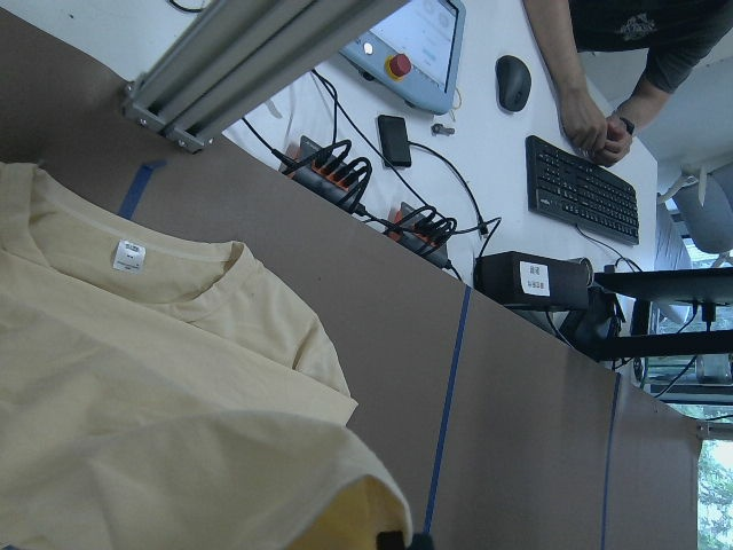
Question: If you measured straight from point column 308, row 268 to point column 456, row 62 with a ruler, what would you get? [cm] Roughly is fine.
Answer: Around 50 cm.

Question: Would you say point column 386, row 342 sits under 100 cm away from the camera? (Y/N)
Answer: Y

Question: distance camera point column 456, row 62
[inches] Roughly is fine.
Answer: About 33 in from the camera.

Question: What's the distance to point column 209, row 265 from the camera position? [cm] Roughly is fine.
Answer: 45 cm or so.

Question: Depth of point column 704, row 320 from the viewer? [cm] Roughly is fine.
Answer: 97 cm, roughly.

